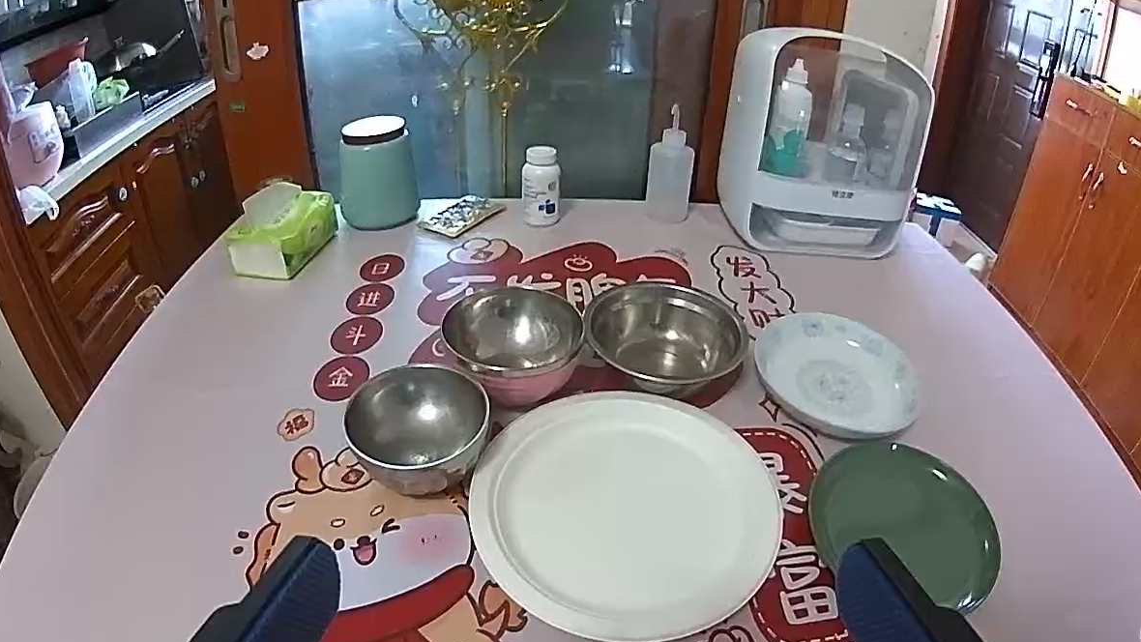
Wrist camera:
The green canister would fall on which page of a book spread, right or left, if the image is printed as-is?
left
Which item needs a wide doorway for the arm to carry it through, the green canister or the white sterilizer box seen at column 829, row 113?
the white sterilizer box
